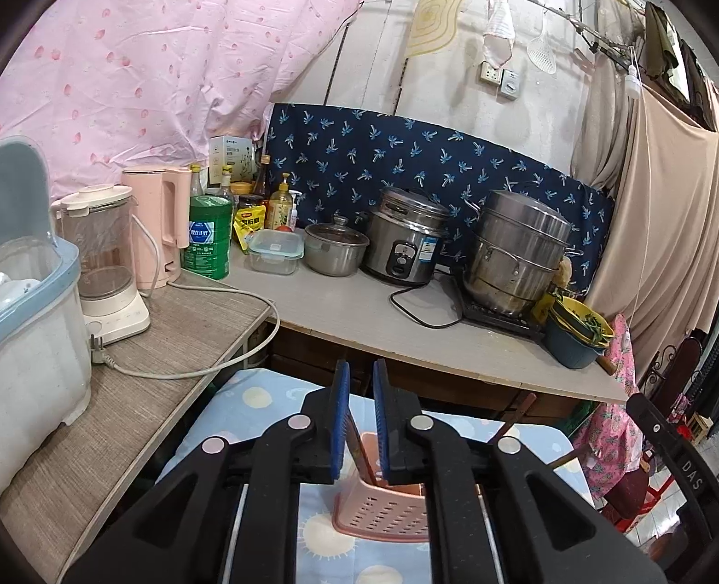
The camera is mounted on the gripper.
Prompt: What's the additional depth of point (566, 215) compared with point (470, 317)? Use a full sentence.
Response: From the camera, point (566, 215) is more distant than point (470, 317) by 141mm.

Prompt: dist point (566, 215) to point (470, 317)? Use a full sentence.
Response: A string stretched from point (566, 215) to point (470, 317) would measure 662mm.

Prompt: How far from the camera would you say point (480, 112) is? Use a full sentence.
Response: The distance between the camera and point (480, 112) comes out to 903mm.

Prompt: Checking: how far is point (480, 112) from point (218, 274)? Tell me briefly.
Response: Straight-line distance, point (480, 112) to point (218, 274): 1111mm.

